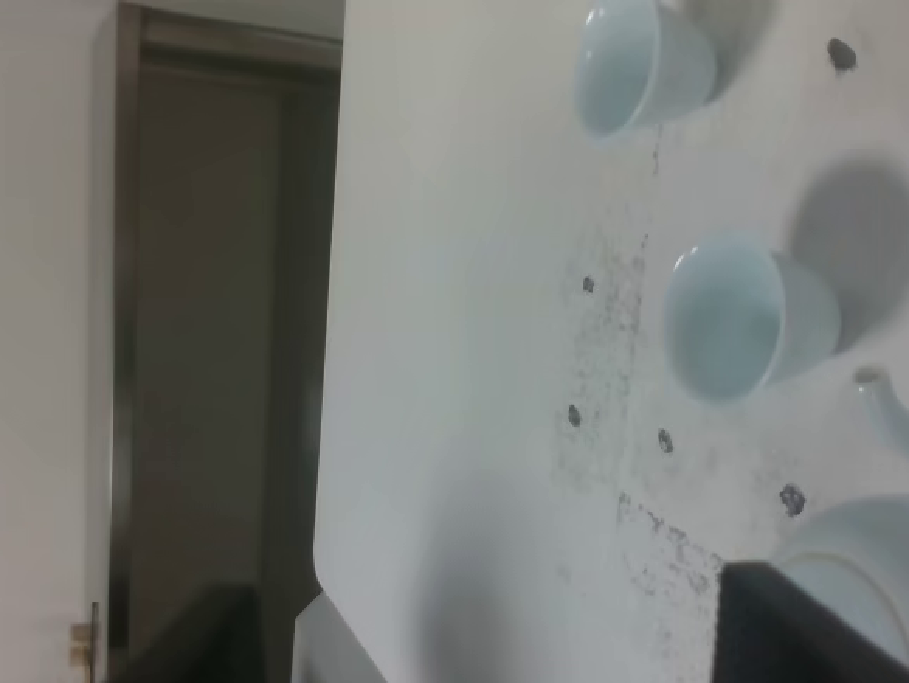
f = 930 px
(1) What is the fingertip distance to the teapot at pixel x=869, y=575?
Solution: Looks like 119 mm.
